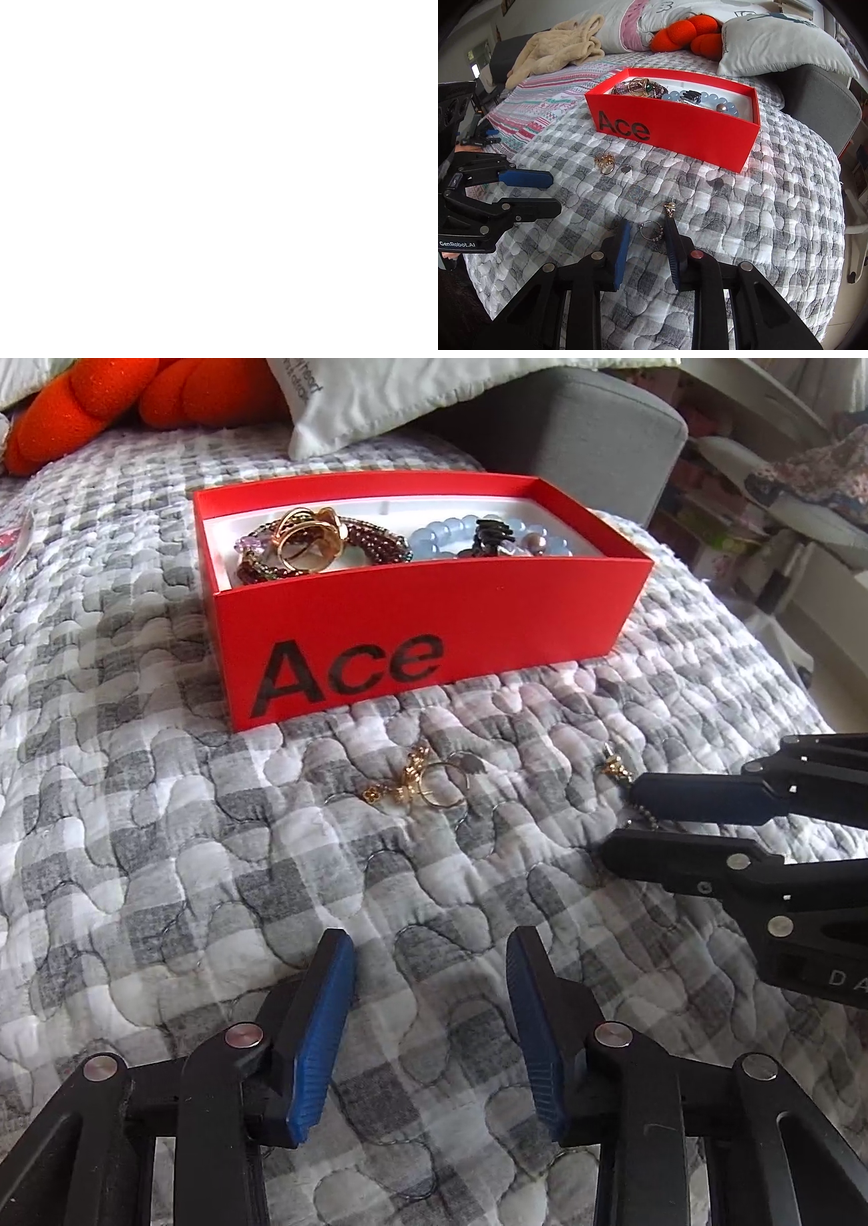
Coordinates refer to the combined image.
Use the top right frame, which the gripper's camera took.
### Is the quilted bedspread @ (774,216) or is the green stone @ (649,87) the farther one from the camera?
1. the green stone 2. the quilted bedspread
1

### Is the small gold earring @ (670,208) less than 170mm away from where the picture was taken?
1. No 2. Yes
2

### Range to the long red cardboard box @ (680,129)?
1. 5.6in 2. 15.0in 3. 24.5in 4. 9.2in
1

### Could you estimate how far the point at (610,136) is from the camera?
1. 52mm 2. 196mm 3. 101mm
2

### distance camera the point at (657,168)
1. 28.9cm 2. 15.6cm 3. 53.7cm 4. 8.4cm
2

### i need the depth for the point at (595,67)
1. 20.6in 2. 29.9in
1

